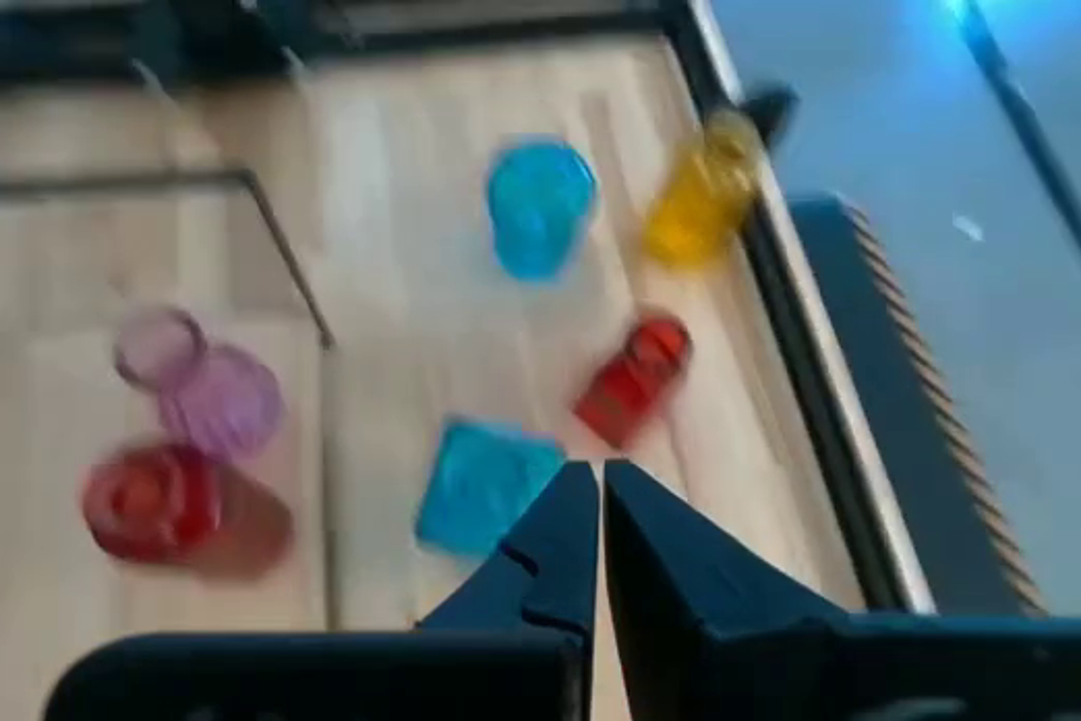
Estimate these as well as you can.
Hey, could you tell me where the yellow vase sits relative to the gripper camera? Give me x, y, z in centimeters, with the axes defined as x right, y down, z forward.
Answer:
(10.8, -10.9, 43.3)
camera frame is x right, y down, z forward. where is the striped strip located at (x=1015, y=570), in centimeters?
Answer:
(93.5, 38.4, 129.4)
